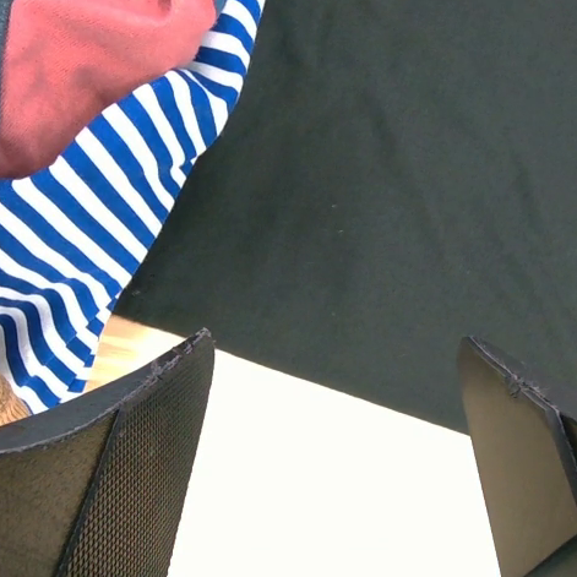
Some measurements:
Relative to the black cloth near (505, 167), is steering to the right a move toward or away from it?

Toward

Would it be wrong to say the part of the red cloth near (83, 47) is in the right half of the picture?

Yes

